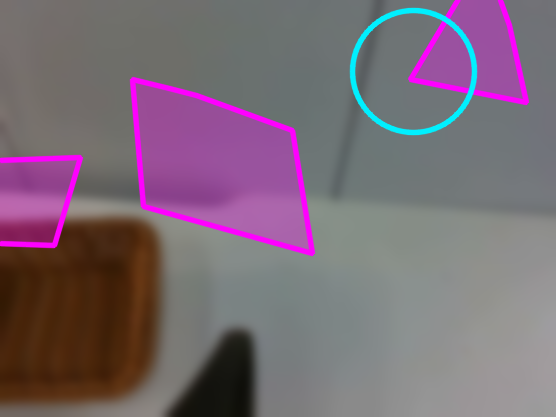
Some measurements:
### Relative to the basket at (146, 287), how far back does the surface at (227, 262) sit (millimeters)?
99 millimeters

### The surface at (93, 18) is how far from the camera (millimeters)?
505 millimeters

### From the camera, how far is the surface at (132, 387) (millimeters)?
455 millimeters

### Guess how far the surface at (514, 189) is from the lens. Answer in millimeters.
671 millimeters

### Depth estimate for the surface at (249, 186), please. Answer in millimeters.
688 millimeters

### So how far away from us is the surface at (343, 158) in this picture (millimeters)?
640 millimeters

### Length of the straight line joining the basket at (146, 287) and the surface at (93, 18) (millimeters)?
262 millimeters

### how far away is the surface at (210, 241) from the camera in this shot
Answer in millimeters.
639 millimeters

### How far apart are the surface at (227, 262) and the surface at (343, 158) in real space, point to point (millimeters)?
188 millimeters

